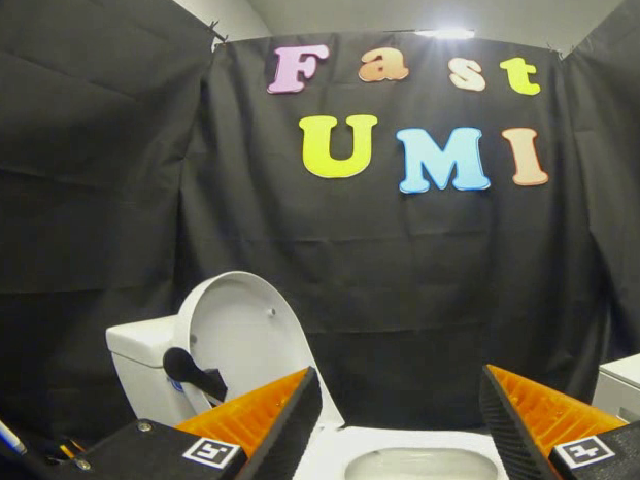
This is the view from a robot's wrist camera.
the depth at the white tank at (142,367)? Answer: 15.6 inches
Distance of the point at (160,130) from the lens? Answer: 45.9 inches
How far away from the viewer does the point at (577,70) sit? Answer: 40.5 inches
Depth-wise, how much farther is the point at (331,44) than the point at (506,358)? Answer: 12.7 inches
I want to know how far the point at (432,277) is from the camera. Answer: 45.4 inches
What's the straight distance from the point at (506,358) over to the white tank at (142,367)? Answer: 47.8 inches
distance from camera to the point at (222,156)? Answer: 50.7 inches
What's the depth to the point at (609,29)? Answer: 29.4 inches
